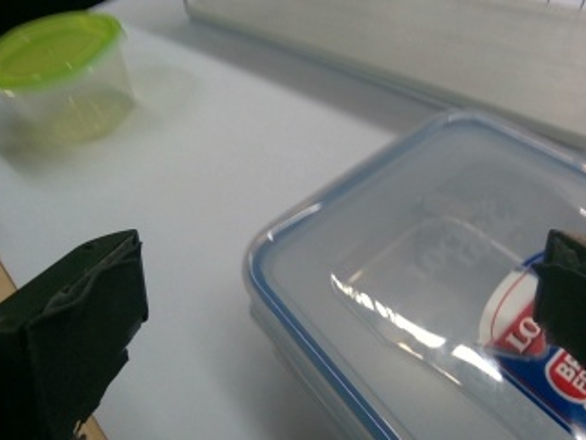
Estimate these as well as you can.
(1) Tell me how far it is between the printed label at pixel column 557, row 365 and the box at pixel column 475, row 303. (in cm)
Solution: Roughly 4.0 cm.
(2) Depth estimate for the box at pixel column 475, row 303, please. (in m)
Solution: Estimated at 0.186 m.
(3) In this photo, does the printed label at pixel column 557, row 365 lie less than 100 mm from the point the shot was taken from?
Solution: no
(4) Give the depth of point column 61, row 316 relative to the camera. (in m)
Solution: I'd estimate 0.062 m.
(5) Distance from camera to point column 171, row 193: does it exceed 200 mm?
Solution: yes
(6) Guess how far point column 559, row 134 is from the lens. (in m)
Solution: 0.229 m from the camera.
